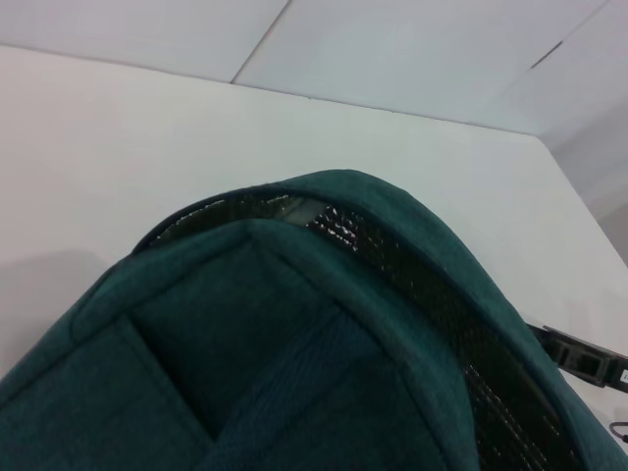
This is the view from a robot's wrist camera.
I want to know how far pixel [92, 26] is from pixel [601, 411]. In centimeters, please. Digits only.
57.9
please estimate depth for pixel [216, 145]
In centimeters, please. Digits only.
47.1
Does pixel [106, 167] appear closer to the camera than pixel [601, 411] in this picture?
yes
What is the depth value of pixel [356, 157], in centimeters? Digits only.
58.9
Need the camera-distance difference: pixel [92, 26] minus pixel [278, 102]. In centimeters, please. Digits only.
-14.3
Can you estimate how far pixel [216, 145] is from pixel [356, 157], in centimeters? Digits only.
16.9
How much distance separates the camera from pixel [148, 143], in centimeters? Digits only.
42.8
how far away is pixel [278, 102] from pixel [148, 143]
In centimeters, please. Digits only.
16.5
